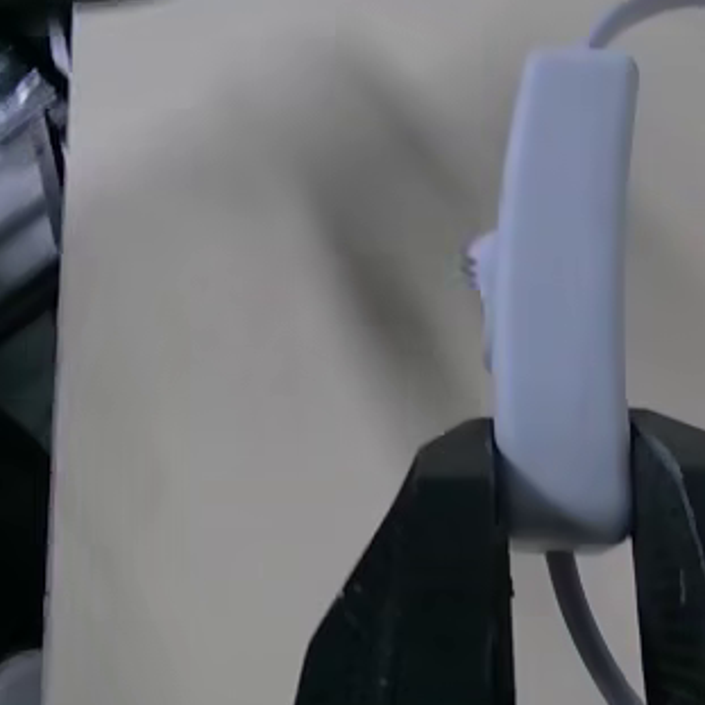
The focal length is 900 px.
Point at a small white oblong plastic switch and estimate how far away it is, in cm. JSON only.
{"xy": [563, 431], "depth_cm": 8.9}
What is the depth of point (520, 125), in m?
0.104
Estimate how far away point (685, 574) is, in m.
0.071
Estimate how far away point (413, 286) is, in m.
0.270
